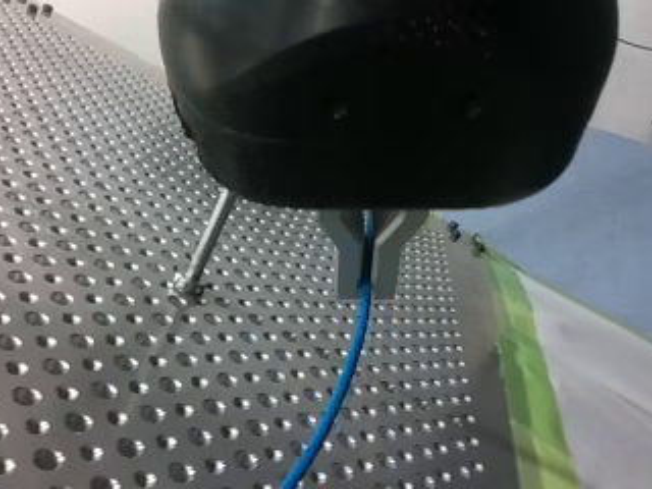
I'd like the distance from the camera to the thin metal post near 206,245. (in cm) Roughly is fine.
Roughly 31 cm
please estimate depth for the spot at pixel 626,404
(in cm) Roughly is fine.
Roughly 50 cm
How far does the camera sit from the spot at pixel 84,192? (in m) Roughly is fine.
Roughly 0.36 m
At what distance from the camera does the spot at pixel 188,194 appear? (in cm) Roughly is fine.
Roughly 43 cm
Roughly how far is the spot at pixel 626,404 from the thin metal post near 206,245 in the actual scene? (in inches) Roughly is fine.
Roughly 15 in
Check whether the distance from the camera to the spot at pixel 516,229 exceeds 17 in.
Yep
